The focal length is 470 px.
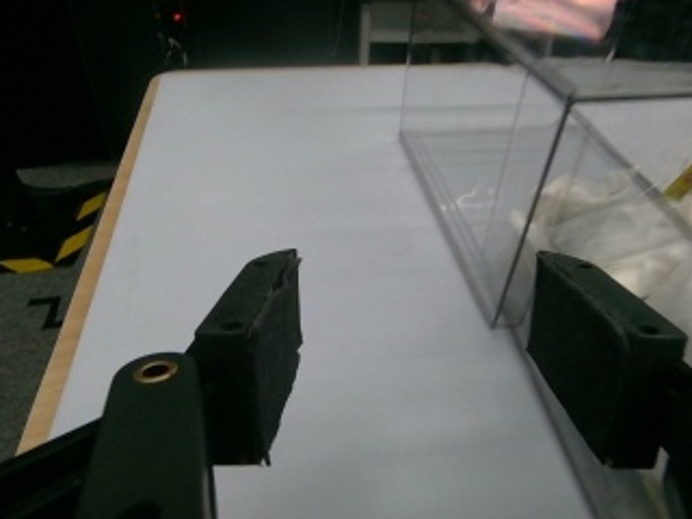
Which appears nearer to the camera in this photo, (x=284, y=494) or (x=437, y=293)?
(x=284, y=494)

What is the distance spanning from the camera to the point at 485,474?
22.7 cm

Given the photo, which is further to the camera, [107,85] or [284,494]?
[107,85]

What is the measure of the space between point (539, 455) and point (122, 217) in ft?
1.050

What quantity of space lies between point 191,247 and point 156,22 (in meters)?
1.167

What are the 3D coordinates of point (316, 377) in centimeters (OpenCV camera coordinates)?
(-1.6, 6.5, 26.1)

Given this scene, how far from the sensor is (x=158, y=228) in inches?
13.71

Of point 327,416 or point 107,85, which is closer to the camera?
point 327,416

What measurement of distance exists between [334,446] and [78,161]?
141.3 cm

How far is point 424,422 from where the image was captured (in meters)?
0.246

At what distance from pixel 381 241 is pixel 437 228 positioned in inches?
1.96

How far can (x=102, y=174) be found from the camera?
1.365 meters

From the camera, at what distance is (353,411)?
24.7 centimetres

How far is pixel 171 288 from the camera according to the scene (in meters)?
0.303

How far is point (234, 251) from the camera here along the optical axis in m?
0.336

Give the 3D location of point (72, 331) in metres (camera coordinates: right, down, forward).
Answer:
(-0.158, 0.042, 0.278)

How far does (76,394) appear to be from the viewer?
0.243 meters
